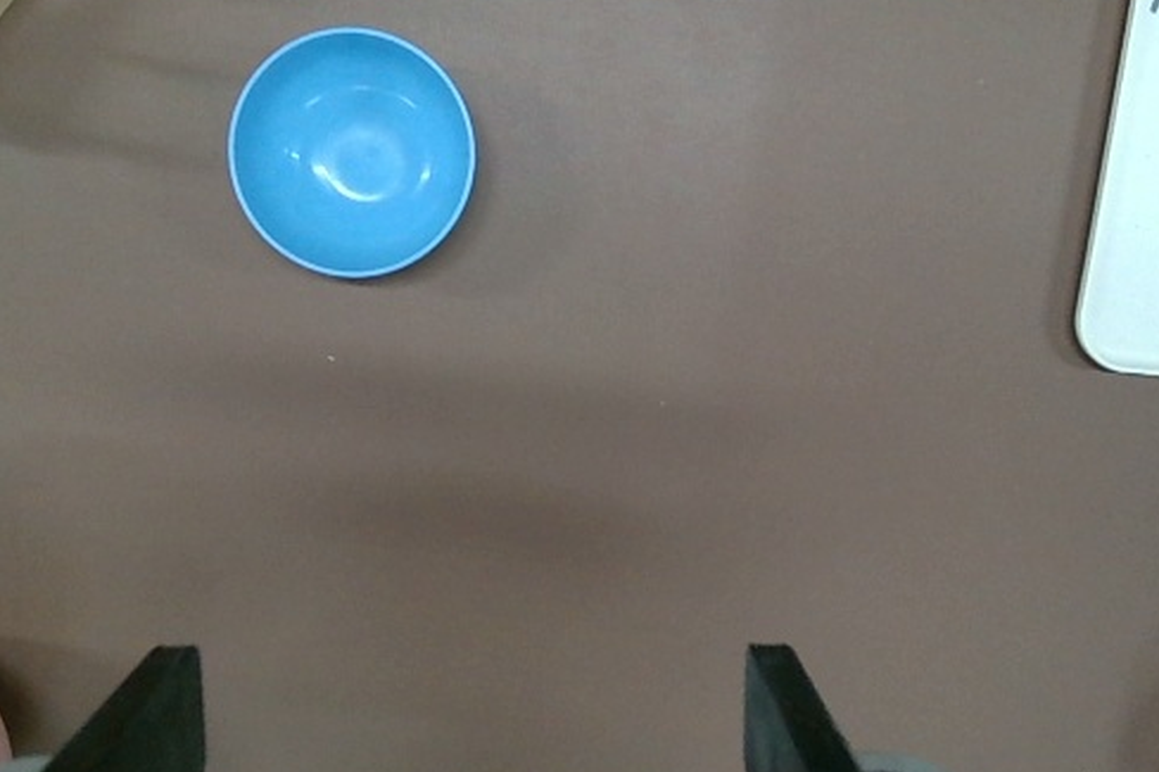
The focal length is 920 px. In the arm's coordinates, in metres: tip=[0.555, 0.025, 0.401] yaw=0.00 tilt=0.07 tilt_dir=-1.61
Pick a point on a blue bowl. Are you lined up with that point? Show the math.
Blue bowl: pixel (350, 146)
Going straight down, the gripper lands at: (520, 311)
Error right in the image: about -0.098 m
Error up in the image: about 0.102 m
Image right, in the arm's axes = (cos(yaw), sin(yaw)) = (cos(0.00), sin(0.00)) = (1.000, 0.000)
Image up, in the arm's axes = (-sin(yaw), cos(yaw)) = (0.000, 1.000)
Move = error right * image right + error up * image up = -0.098 * (1.000, 0.000) + 0.102 * (0.000, 1.000) = (-0.098, 0.102) m
Target = tip + move = (0.555, 0.025) + (-0.098, 0.102) = (0.457, 0.127) m
Distance to move = sqrt((-0.098)^2 + 0.102^2) = 0.141 m
Lined up (within 0.02 m)? 0.141 >= 0.02, so no
